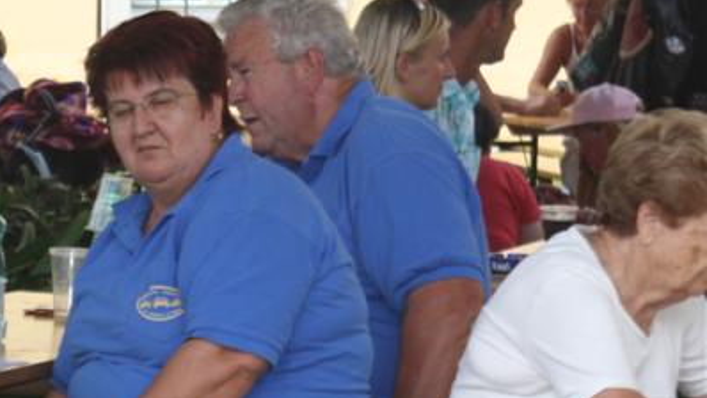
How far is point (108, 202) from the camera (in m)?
11.715
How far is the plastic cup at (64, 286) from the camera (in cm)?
1109.5
